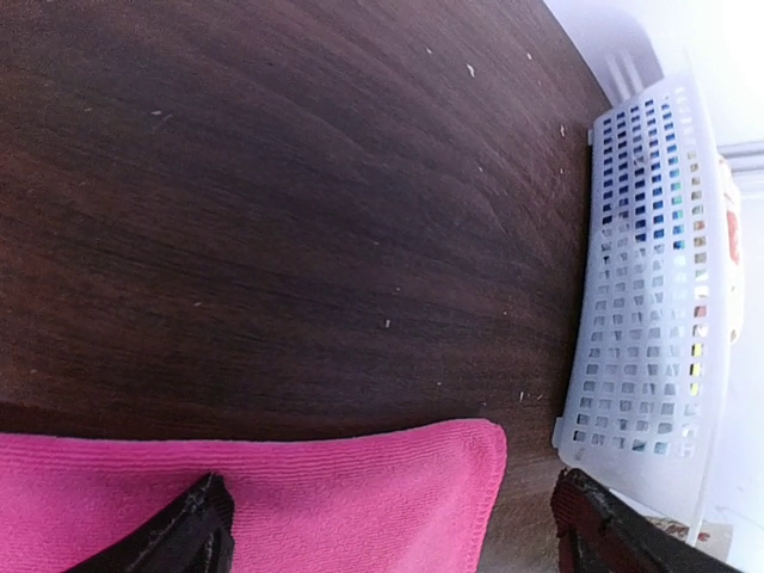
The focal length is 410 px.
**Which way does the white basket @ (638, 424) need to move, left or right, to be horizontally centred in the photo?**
Left

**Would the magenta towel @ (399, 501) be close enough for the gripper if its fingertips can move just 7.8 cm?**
Yep

